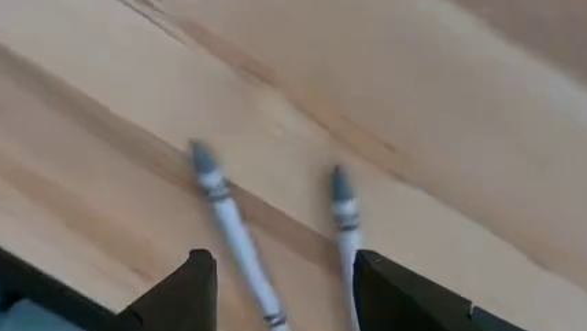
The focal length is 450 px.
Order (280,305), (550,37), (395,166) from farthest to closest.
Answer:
(280,305)
(395,166)
(550,37)

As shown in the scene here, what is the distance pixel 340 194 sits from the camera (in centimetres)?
15.9

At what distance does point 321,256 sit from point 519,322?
3.13 inches

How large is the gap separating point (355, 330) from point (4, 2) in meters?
0.184

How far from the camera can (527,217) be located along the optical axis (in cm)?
15.8

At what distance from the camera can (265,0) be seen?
14.0 cm

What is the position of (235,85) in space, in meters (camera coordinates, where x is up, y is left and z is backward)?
(0.027, 0.020, -0.152)

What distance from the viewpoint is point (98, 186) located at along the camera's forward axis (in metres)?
0.175

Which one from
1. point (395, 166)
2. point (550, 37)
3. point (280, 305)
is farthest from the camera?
point (280, 305)

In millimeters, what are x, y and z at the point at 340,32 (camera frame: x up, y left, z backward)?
(41, -14, -141)

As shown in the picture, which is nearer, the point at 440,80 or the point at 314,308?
the point at 440,80

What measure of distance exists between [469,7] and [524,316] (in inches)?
4.57

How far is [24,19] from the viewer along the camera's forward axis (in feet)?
0.496

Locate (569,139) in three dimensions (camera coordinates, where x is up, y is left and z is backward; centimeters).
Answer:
(0.8, -8.5, -14.7)

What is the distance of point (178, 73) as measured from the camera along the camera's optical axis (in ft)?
0.500

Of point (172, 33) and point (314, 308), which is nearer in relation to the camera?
point (172, 33)

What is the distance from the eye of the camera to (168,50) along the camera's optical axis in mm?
150

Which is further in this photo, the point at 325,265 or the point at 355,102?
the point at 325,265

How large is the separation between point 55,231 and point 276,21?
0.133 m

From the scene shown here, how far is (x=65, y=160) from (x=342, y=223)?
0.113 m

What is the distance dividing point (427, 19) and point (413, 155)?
0.141ft

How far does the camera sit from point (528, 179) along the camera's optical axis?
15.3cm

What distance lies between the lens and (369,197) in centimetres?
16.2
